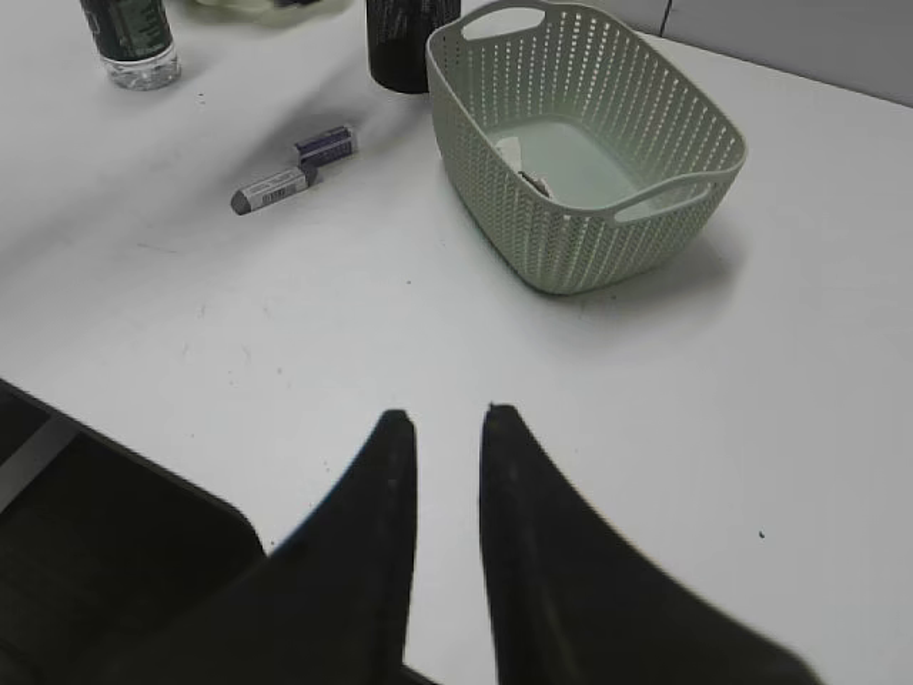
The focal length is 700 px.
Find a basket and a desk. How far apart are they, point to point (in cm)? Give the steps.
Basket: at (571, 243), depth ≈ 39.5 cm
Desk: at (685, 414), depth ≈ 39.9 cm
Gap across the image ≈ 11.7 cm
Depth gap = 39.9 - 39.5 = 0.4 cm
Straight-line distance = sqrt(gap across the image^2 + depth gap^2) = sqrt(11.7^2 + 0.4^2) = 11.7 cm
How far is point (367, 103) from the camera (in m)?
0.581
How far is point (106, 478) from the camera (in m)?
1.133
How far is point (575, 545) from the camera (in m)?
0.078
